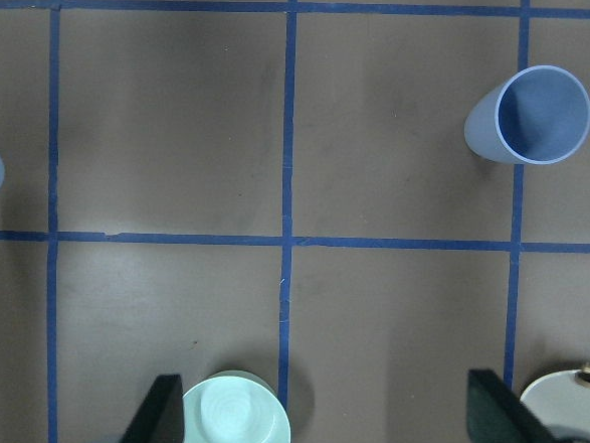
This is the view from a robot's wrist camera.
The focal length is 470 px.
lateral delta fingertips to the cup at [534, 120]
A) 9 inches to the right B) 9 inches to the left
A) 9 inches to the right
How far forward is the cup at [534, 120], measured from the fingertips along where the gripper points?
A) 6 inches B) 12 inches
B) 12 inches
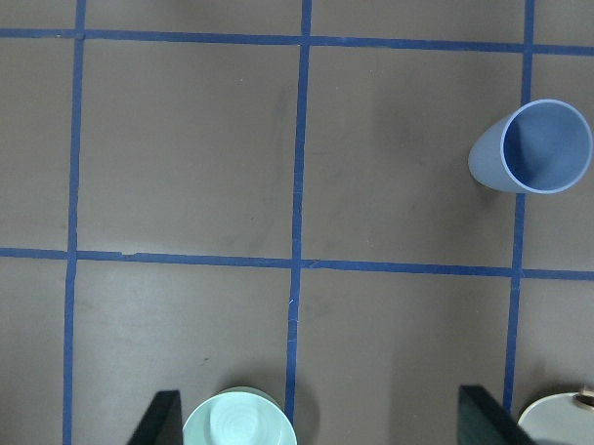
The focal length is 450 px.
lateral delta fingertips to the cup at [536, 151]
A) 9 inches to the left B) 9 inches to the right
B) 9 inches to the right
How far forward is the cup at [536, 151], measured from the fingertips along where the gripper points?
A) 20 inches B) 12 inches
B) 12 inches
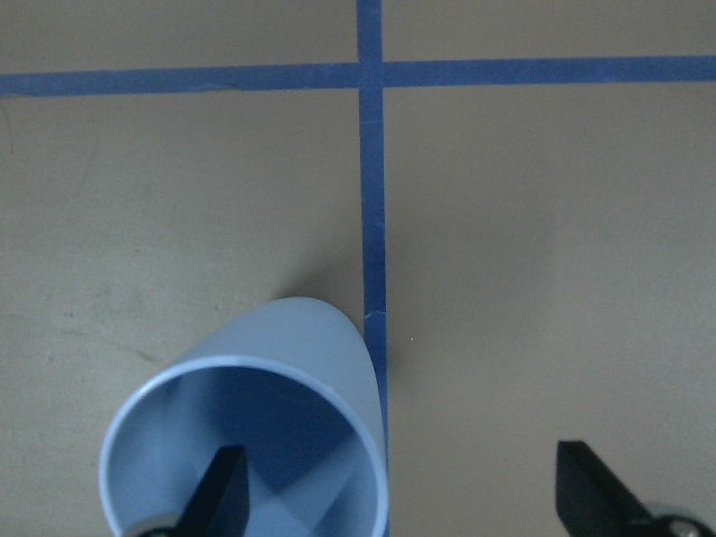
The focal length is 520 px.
lateral delta fingertips to the cup at [282, 385]
A) 2 inches to the right B) 2 inches to the left
B) 2 inches to the left
How far forward is the cup at [282, 385], measured from the fingertips along where the gripper points?
A) 7 inches B) 3 inches C) 5 inches
B) 3 inches
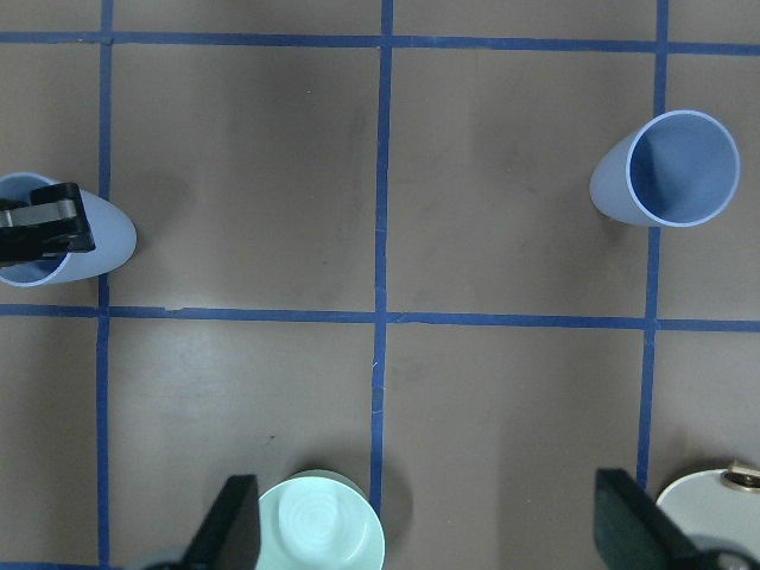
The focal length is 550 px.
lateral delta fingertips to the cup at [671, 175]
A) 9 inches to the right B) 9 inches to the left
A) 9 inches to the right
How far forward is the cup at [671, 175], measured from the fingertips along where the gripper points?
A) 12 inches B) 39 inches C) 70 inches D) 22 inches
A) 12 inches
